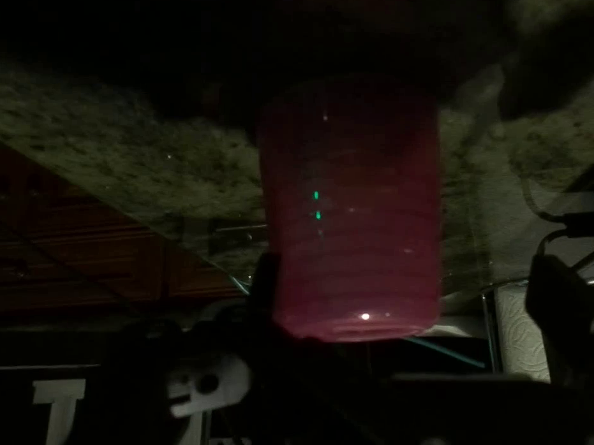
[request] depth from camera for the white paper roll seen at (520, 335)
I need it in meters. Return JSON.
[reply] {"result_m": 0.539}
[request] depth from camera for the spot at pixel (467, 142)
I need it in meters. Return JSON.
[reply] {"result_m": 0.210}
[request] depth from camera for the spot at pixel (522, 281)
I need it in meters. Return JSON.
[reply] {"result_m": 0.528}
